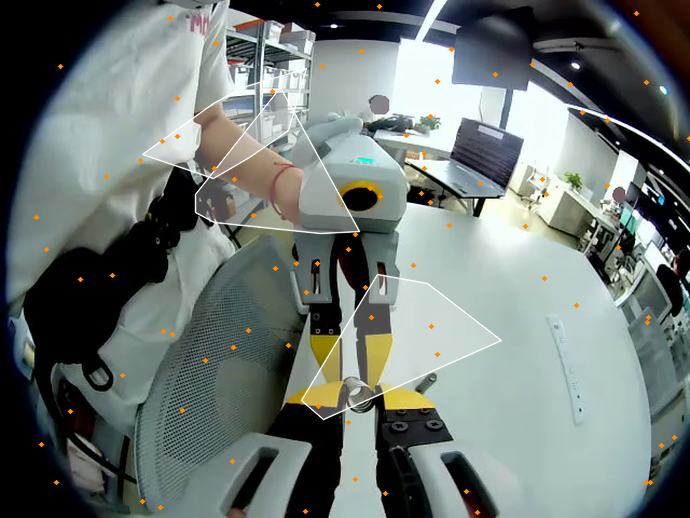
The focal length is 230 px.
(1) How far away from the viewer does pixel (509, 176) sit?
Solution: about 64.7 centimeters
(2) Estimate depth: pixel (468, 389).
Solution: about 31.3 centimeters
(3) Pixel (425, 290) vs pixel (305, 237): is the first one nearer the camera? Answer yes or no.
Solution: no
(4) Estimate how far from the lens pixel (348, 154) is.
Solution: about 12.7 centimeters
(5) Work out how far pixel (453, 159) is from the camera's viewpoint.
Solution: about 88.3 centimeters
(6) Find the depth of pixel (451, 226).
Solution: about 67.2 centimeters
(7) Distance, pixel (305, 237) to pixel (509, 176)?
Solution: about 84.2 centimeters
